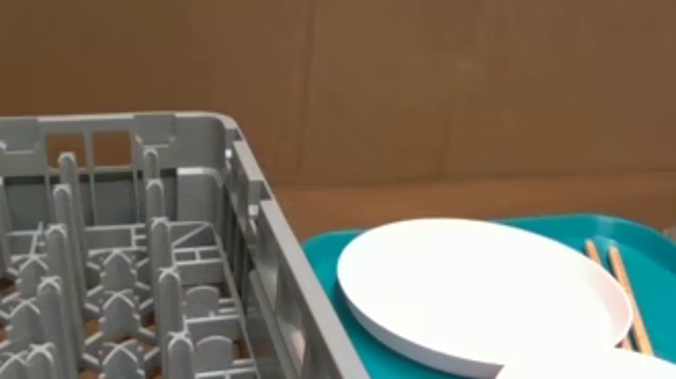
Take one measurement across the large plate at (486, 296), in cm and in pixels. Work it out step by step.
Real span ≈ 18.0 cm
Edges: (347, 300), (629, 300)
Apparent span = 629 - 347 = 282 px
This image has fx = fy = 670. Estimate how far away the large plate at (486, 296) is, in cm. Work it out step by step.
Depth = focal length * real span / apparent span = 670 * 18.0 / 282 = 42.8 cm
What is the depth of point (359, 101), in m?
0.594
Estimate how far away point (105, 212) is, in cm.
48.6
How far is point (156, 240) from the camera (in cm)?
43.5
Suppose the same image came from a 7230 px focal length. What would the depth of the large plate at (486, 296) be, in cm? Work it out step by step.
Depth = focal length * real span / apparent span = 7230 * 18.0 / 282 = 461.5 cm
